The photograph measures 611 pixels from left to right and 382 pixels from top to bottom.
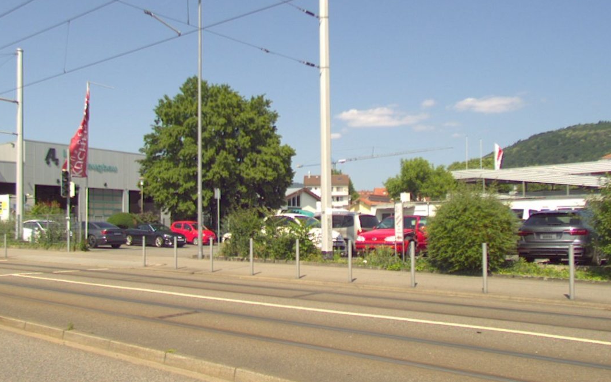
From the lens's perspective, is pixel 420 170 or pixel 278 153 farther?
pixel 420 170

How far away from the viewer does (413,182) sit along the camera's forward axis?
2888 inches

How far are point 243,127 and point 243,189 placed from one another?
4495 mm

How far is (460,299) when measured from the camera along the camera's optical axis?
33.6 feet

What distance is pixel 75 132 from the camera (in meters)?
24.9

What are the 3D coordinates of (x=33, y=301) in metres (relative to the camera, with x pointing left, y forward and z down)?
(4.73, 9.55, 1.87)

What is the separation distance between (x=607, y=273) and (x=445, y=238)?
338 centimetres

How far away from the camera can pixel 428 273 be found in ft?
48.0

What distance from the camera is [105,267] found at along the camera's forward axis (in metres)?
18.1

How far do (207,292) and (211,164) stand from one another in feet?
108

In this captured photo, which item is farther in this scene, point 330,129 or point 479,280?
point 330,129

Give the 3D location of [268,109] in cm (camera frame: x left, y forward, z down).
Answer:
(313, 4727, -649)

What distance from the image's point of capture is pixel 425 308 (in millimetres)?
9155

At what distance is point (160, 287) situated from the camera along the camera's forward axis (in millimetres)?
11811

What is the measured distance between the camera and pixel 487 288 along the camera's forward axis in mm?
11206

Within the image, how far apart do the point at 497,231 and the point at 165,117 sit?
31.9 meters

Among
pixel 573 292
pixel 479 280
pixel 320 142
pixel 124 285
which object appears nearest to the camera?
pixel 573 292

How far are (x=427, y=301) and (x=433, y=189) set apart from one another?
65037 mm

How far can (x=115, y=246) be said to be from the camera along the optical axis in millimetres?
30223

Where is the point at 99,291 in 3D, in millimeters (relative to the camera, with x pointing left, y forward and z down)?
(4083, 11030, 1932)

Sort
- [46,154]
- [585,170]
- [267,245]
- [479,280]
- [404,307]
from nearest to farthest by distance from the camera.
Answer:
[404,307], [479,280], [267,245], [46,154], [585,170]

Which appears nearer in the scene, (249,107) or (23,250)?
(23,250)

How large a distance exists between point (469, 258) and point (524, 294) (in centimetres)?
308
